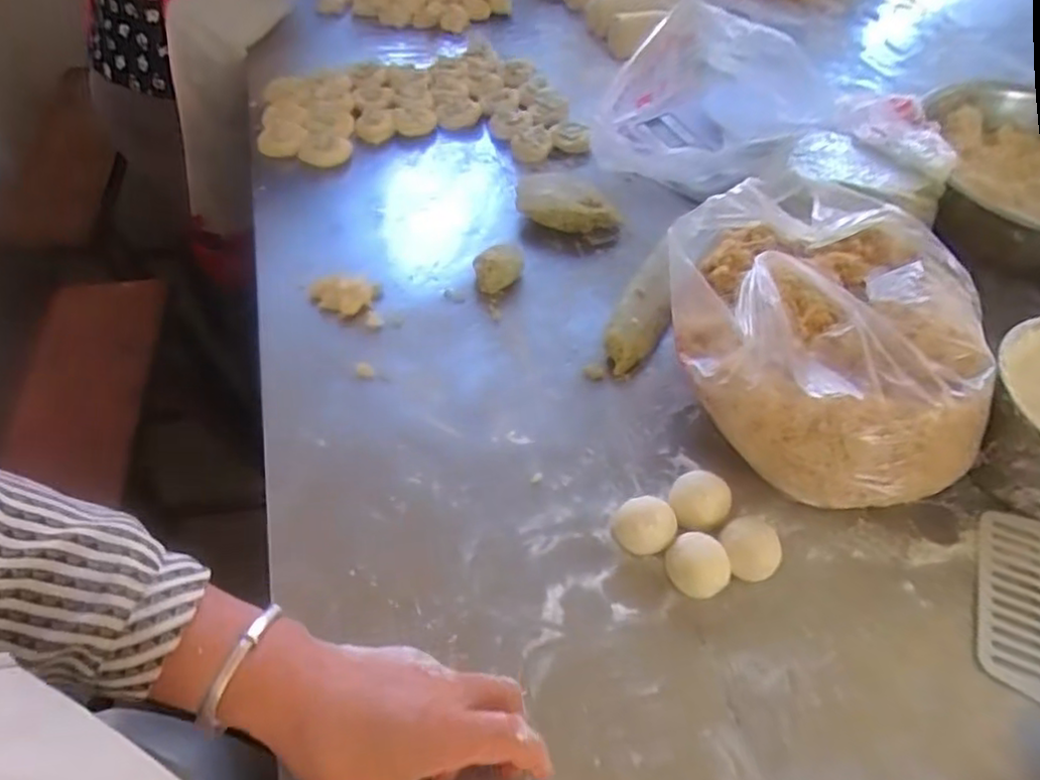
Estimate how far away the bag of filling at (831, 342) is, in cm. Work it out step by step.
Endpoints: (827, 183), (827, 508)
Physical size ~ 27.8 cm
Size in the image = 508 - 183 = 325 px
Focal length ~ 670 px
Distance from the camera = focal length * physical size / size in the image = 670 * 27.8 / 325 = 57.3 cm
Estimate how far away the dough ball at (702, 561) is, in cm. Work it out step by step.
Endpoints: (697, 531), (697, 599)
Physical size ~ 5.0 cm
Size in the image = 599 - 531 = 68 px
Distance from the camera = focal length * physical size / size in the image = 670 * 5.0 / 68 = 49.3 cm
